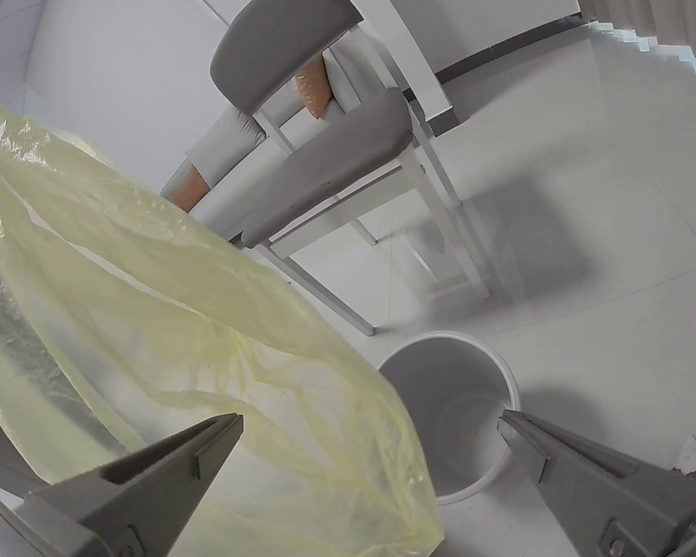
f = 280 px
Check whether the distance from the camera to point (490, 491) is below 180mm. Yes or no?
no
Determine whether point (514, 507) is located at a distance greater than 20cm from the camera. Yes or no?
yes
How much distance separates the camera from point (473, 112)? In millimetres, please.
approximately 1130mm
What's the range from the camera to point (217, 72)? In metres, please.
approximately 0.586m
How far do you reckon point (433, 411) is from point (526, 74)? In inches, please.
approximately 62.5in
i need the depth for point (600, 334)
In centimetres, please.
approximately 39.6cm
